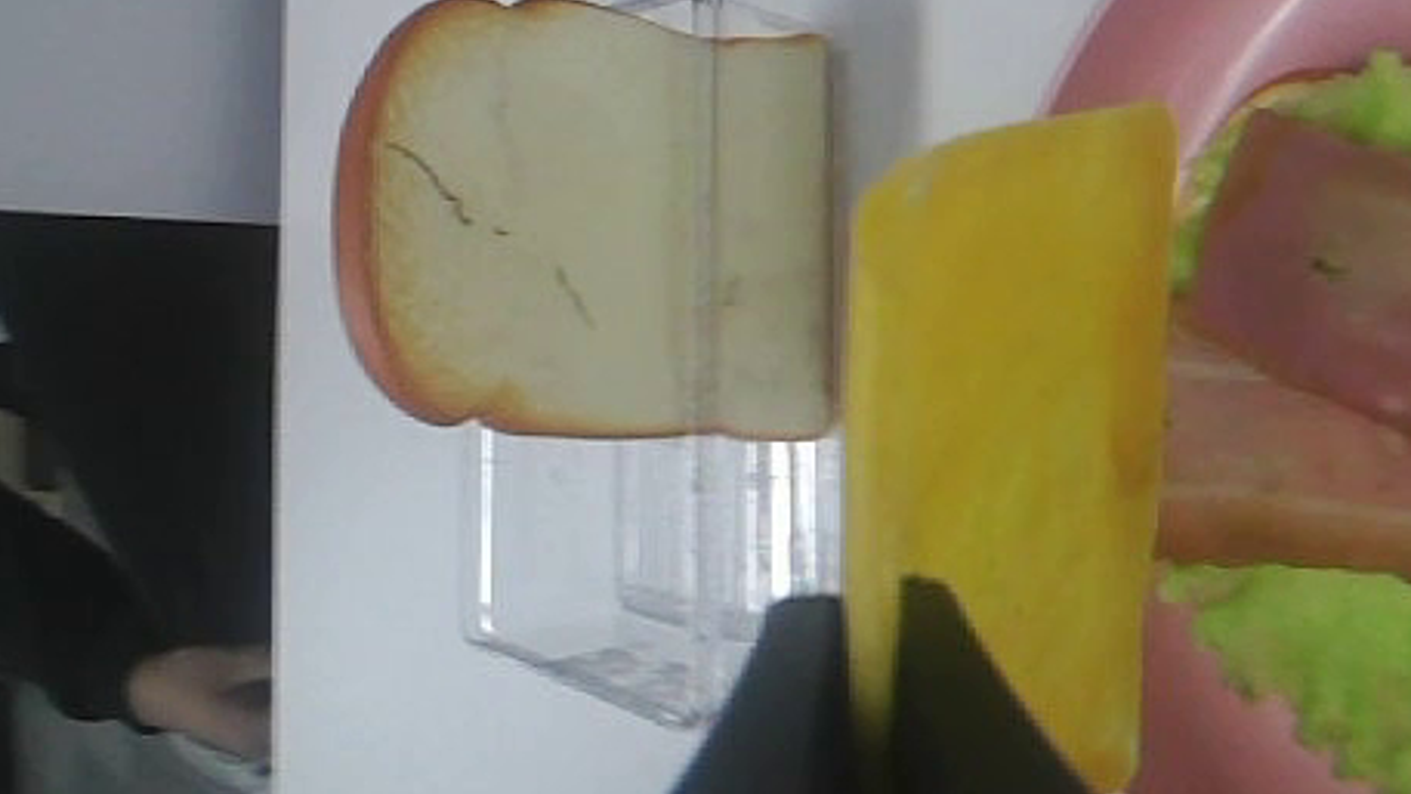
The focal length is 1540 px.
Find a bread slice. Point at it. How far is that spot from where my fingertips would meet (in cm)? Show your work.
Where the fingertips would meet: at (838, 701), depth: about 12.0 cm
Bread slice: at (529, 230), depth: about 34.9 cm
Ahead = object depth - fingertip depth = 34.9 - 12.0 = 22.9 cm
Right of the fingertips: about -6.9 cm
Down from the fingertips: about -4.7 cm
Total distance = sqrt(ahead^2 + right^2 + down^2) = sqrt(22.9^2 + (-6.9)^2 + (-4.7)^2) = 24.4 cm
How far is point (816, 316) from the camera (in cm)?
40.6
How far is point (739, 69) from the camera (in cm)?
39.1
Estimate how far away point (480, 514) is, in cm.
54.9
